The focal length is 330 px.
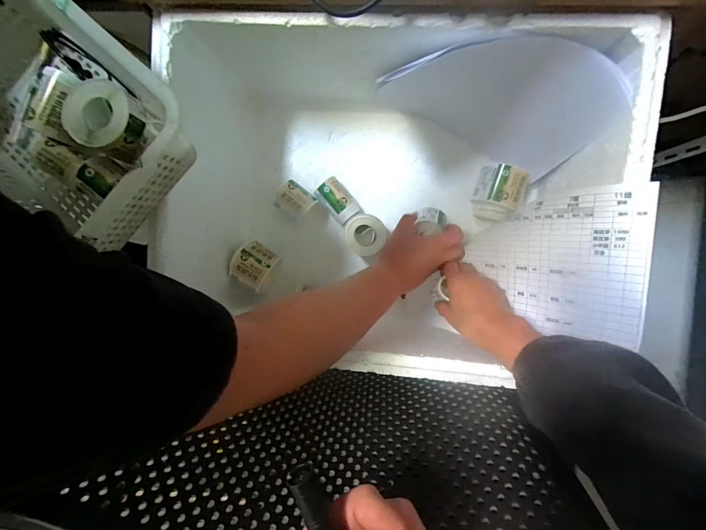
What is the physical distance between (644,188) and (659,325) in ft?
2.508

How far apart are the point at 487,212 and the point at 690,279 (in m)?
0.754

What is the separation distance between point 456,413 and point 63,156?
0.500 metres

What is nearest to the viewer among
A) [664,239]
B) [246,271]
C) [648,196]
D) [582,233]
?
[648,196]

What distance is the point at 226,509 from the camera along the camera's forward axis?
271mm

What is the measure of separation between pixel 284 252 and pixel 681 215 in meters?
1.007

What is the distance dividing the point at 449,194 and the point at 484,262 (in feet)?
0.484

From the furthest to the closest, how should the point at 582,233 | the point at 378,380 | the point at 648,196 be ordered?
the point at 378,380 > the point at 582,233 > the point at 648,196

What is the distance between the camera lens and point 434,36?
359 mm

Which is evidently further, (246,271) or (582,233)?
(246,271)

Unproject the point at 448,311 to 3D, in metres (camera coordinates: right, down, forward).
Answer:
(0.127, 0.061, 0.440)

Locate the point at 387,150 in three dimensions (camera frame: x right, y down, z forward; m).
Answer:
(0.059, -0.197, 0.572)

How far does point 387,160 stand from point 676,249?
84.5 cm

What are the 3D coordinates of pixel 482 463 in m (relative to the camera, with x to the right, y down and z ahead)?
(0.117, 0.180, 0.299)

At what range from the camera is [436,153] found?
55.4 centimetres

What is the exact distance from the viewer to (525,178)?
487mm

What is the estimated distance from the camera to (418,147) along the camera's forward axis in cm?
55.9

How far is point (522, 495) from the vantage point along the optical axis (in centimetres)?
26.5

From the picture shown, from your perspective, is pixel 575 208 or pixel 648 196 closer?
pixel 648 196

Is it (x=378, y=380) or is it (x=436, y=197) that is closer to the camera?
(x=378, y=380)

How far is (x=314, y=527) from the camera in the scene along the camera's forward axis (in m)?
0.171

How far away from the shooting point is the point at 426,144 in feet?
1.823

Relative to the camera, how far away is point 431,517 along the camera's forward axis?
0.876ft
